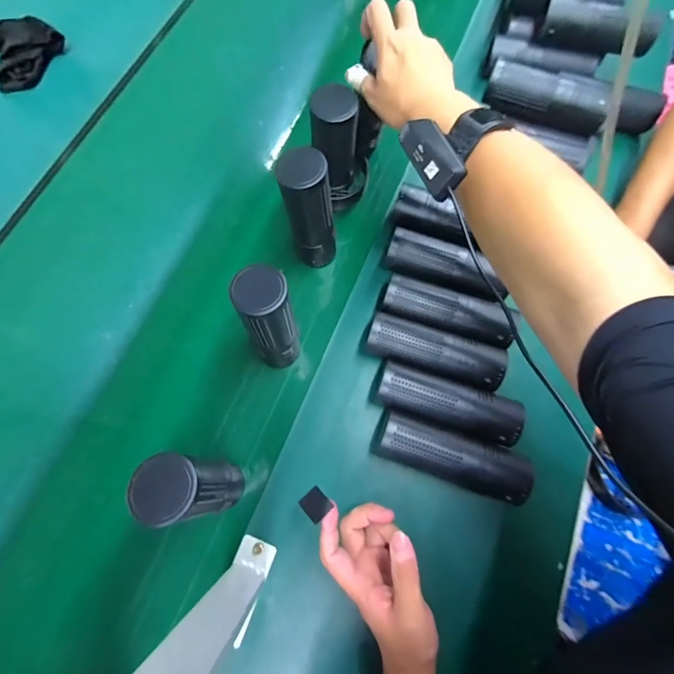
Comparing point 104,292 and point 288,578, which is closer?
point 288,578

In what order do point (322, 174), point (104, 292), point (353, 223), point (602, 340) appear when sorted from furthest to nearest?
point (353, 223), point (104, 292), point (322, 174), point (602, 340)

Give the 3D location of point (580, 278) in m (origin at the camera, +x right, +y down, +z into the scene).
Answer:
(0.158, -0.038, 0.238)

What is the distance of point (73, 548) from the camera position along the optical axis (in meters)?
0.495

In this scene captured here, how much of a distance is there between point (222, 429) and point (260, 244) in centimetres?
26.1

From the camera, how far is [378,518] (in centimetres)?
35.8

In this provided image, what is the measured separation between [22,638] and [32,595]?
41mm

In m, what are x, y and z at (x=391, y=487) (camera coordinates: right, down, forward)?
(0.063, 0.174, 0.426)

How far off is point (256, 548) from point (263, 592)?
4.4 centimetres

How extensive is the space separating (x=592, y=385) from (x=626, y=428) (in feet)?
0.097

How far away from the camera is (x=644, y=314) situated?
213 mm

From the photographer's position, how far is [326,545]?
0.343 metres

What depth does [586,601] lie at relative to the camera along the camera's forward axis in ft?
1.352

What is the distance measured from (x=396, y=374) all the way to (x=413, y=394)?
0.096 feet

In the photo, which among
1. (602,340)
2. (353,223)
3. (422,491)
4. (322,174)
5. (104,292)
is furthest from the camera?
(353,223)

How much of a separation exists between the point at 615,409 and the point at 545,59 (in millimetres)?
602

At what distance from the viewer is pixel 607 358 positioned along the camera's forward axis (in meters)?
0.225

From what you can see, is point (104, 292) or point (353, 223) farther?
point (353, 223)

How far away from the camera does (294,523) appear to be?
1.374 ft

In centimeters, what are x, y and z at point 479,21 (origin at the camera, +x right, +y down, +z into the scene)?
(25.9, -57.5, 67.1)

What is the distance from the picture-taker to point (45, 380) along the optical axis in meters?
0.503

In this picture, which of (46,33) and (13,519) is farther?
(46,33)

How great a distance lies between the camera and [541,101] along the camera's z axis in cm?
50.3
